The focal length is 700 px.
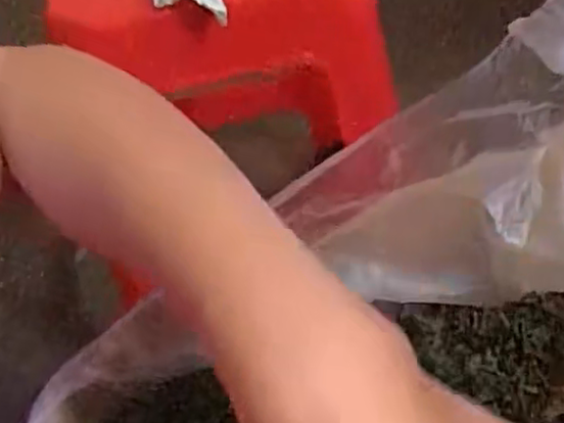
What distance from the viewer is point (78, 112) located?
28.3 centimetres

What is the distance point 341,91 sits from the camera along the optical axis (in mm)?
695

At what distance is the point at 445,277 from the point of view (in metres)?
0.297

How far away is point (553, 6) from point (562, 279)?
4.27 inches

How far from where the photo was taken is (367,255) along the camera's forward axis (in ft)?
0.985

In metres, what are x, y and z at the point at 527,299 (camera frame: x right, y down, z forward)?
(0.104, 0.037, 0.287)

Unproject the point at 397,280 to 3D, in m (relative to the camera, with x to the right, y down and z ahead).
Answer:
(0.051, 0.030, 0.303)

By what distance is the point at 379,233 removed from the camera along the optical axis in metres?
0.294

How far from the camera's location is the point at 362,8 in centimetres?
64.7

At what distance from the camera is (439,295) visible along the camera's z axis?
302mm

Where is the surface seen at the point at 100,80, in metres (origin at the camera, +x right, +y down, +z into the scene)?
(-0.073, -0.054, 0.293)

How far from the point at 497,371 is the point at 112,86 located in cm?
19.2

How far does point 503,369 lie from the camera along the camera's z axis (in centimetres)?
27.3

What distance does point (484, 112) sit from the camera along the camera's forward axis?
0.297 meters
